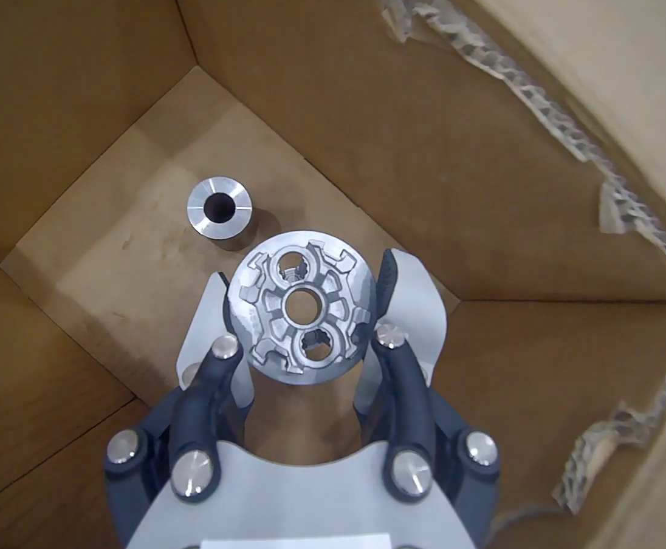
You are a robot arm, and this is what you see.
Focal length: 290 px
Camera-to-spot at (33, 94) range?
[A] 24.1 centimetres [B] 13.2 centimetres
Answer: B
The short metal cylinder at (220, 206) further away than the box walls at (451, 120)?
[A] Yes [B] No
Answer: A
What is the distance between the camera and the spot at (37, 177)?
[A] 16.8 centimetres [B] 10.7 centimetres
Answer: A
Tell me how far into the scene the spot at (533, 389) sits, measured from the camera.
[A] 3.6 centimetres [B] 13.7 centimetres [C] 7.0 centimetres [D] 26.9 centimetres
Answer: B
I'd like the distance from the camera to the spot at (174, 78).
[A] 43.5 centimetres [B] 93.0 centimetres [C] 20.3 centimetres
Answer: C
